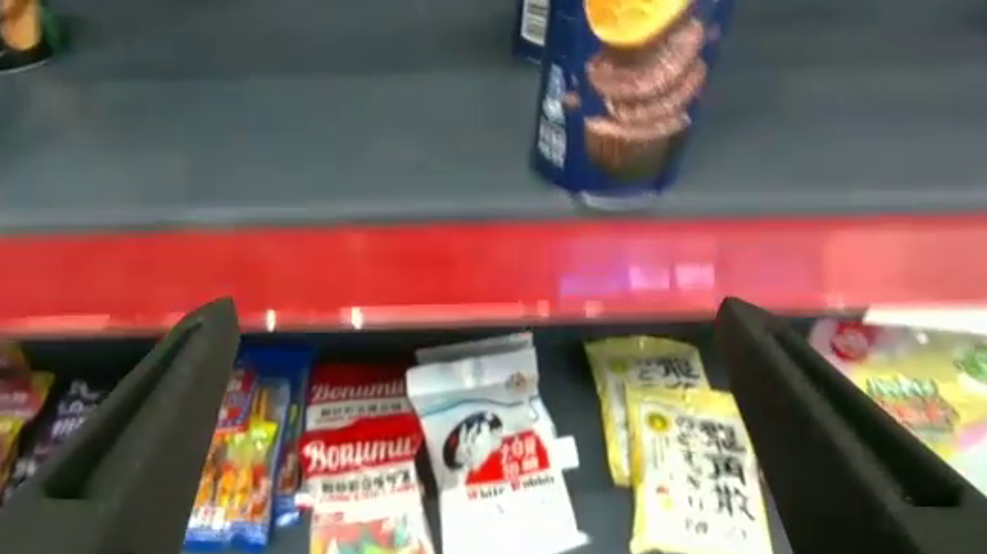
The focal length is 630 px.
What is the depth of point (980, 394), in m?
0.52
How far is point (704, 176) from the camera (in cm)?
27.0
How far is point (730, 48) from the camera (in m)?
0.38
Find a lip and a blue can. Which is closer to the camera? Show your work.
Lip: pixel (445, 265), depth ≈ 26.1 cm
Blue can: pixel (626, 86), depth ≈ 22.5 cm
Compare the depths: 22.5 < 26.1
Closer: blue can
